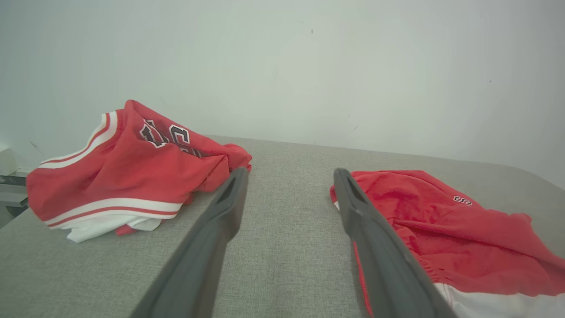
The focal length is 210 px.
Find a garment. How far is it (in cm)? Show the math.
Position in the image: (118, 186)
Edge pixels: (102, 118), (163, 219)
Size in the image = √((163 − 102)² + (219 − 118)²) = 118 px
Actual size ≈ 13.3 cm
Distance = focal length × actual size ÷ size in the image = 210 × 13.3 ÷ 118 = 23.7 cm
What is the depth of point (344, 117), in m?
0.66
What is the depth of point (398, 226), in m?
0.26
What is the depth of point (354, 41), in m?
0.57
